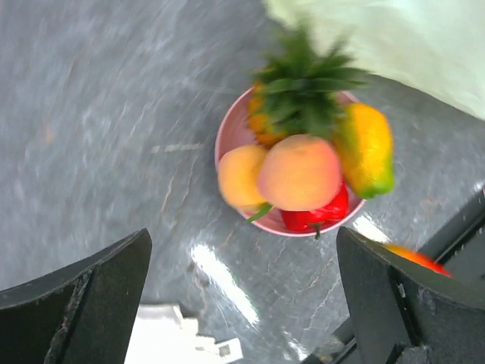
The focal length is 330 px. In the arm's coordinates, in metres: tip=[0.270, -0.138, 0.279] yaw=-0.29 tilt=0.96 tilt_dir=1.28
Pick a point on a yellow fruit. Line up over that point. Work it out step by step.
Yellow fruit: pixel (300, 179)
Going straight down, the gripper lands at: (246, 226)
Offset right in the image ~ 0.047 m
Offset up in the image ~ 0.041 m
Image right, in the arm's axes = (cos(yaw), sin(yaw)) = (cos(-0.29), sin(-0.29)) = (0.958, -0.286)
Image up, in the arm's axes = (-sin(yaw), cos(yaw)) = (0.286, 0.958)
Move = offset right * image right + offset up * image up = 0.047 * (0.958, -0.286) + 0.041 * (0.286, 0.958) = (0.057, 0.026) m
Target = tip + move = (0.270, -0.138) + (0.057, 0.026) = (0.327, -0.112) m
Distance to move = sqrt(0.057**2 + 0.026**2) = 0.063 m
Lined up already (within 0.02 m)? 0.063 >= 0.02, so no
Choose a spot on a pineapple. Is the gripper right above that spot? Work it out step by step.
Pineapple: pixel (294, 100)
Going straight down, the gripper lands at: (246, 226)
Offset right in the image ~ 0.041 m
Offset up in the image ~ 0.104 m
Image right, in the arm's axes = (cos(yaw), sin(yaw)) = (cos(-0.29), sin(-0.29)) = (0.958, -0.286)
Image up, in the arm's axes = (-sin(yaw), cos(yaw)) = (0.286, 0.958)
Move = offset right * image right + offset up * image up = 0.041 * (0.958, -0.286) + 0.104 * (0.286, 0.958) = (0.069, 0.088) m
Target = tip + move = (0.270, -0.138) + (0.069, 0.088) = (0.339, -0.050) m
Distance to move = sqrt(0.069**2 + 0.088**2) = 0.112 m
Lined up (within 0.02 m)? 0.112 >= 0.02, so no
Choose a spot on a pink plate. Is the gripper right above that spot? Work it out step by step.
Pink plate: pixel (235, 134)
Going straight down, the gripper lands at: (246, 226)
Offset right in the image ~ -0.013 m
Offset up in the image ~ 0.117 m
Image right, in the arm's axes = (cos(yaw), sin(yaw)) = (cos(-0.29), sin(-0.29)) = (0.958, -0.286)
Image up, in the arm's axes = (-sin(yaw), cos(yaw)) = (0.286, 0.958)
Move = offset right * image right + offset up * image up = -0.013 * (0.958, -0.286) + 0.117 * (0.286, 0.958) = (0.021, 0.116) m
Target = tip + move = (0.270, -0.138) + (0.021, 0.116) = (0.291, -0.022) m
Distance to move = sqrt(0.021**2 + 0.116**2) = 0.118 m
Lined up (within 0.02 m)? 0.118 >= 0.02, so no
